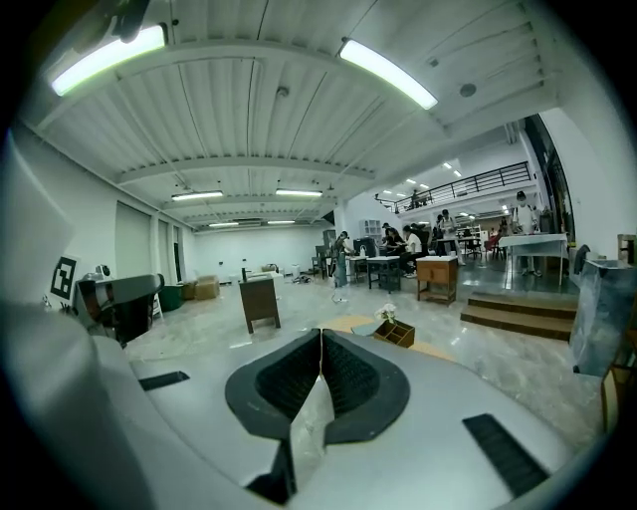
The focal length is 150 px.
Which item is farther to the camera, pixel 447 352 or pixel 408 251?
pixel 408 251

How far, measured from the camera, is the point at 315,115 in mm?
1572

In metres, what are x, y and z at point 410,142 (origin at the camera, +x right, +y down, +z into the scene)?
(1.627, -2.035, 2.154)

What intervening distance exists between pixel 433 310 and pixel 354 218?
4.029 meters

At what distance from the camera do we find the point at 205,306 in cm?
313.4

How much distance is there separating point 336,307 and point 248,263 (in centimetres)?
448.7

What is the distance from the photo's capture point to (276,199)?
426.2cm

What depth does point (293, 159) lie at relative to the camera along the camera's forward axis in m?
2.568

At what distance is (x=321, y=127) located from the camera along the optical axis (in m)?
1.817

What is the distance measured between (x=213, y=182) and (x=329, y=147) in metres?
2.684

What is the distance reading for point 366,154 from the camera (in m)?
2.624

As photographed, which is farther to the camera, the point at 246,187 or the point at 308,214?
the point at 308,214

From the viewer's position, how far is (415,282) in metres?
2.801

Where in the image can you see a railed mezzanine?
(478, 185)

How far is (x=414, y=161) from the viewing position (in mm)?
2431

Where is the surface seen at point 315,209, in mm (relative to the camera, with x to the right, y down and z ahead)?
(-273, -1724, 5751)

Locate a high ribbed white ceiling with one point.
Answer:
(249,111)

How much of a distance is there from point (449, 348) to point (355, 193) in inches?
161.61

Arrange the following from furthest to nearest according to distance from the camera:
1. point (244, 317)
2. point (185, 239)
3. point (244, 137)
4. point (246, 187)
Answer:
point (185, 239) → point (246, 187) → point (244, 317) → point (244, 137)
